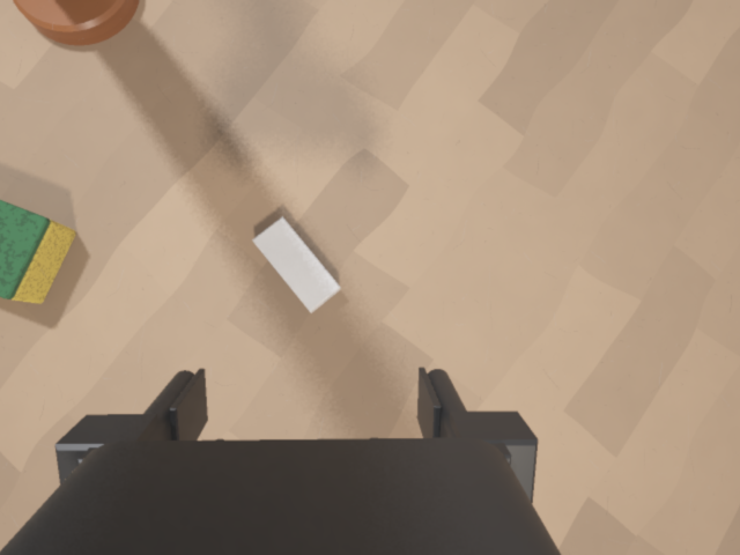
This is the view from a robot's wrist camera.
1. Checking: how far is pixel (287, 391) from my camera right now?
35.1 cm
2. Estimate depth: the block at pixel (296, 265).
34.5 cm
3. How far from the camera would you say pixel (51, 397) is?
33.8 cm
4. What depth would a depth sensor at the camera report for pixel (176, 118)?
37.2 cm
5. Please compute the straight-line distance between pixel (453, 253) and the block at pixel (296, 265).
11.9 cm
